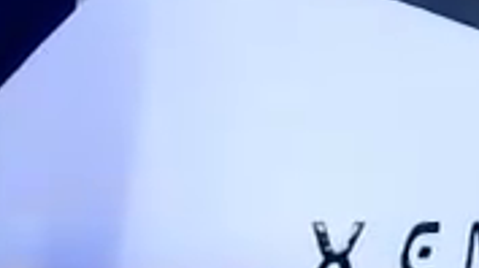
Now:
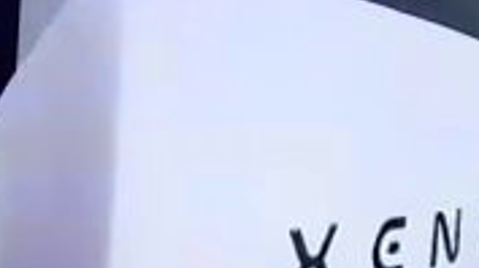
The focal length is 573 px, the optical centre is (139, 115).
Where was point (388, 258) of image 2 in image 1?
[418, 262]
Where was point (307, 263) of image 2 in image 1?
[329, 258]
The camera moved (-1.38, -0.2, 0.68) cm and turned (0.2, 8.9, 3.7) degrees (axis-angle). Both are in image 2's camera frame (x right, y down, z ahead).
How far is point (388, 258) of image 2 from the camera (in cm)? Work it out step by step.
Same point in image 1: (418, 262)
Lens distortion: too large to triangulate
Depth by eye ~ 13.1 cm
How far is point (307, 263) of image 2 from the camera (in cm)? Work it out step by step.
Same point in image 1: (329, 258)
Lens distortion: too large to triangulate
Depth by eye ~ 11.7 cm
